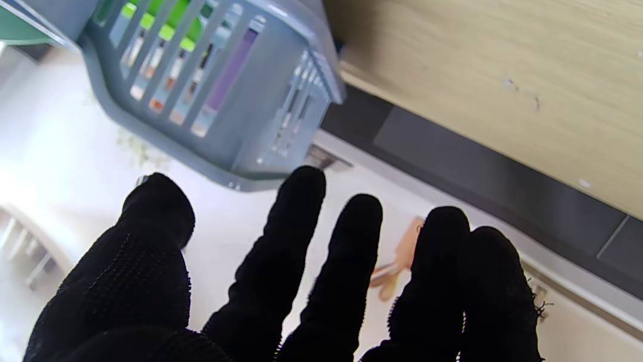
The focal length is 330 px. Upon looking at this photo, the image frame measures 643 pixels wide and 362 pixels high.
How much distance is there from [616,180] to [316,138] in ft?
1.464

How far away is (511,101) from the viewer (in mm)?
343

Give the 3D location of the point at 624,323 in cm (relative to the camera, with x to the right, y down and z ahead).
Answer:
(41.3, 19.5, 46.7)

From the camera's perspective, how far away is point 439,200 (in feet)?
1.891

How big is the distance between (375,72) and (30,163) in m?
0.973

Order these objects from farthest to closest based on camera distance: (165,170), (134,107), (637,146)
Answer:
(165,170) > (637,146) > (134,107)

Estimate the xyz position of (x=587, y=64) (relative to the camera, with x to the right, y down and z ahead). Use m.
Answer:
(0.175, -0.076, 0.233)

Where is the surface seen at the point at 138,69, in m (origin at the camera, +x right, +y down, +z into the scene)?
(-0.143, -0.086, 0.249)

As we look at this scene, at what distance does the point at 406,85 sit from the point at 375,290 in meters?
0.351

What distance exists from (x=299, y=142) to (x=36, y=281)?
0.935 meters

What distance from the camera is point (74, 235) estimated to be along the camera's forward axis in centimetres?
83.3

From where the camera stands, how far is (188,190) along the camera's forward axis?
30.26 inches

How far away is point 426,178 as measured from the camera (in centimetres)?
59.0

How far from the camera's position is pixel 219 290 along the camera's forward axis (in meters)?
0.705

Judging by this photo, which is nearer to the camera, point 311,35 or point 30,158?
point 311,35

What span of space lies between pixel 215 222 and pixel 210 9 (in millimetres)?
557

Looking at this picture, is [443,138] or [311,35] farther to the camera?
[443,138]

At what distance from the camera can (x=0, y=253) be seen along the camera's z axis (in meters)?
0.875

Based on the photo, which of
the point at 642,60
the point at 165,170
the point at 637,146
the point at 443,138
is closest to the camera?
the point at 642,60

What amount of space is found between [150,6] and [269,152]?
150 mm

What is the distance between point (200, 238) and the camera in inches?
29.04

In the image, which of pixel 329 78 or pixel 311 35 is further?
pixel 329 78

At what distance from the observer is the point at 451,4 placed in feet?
0.815
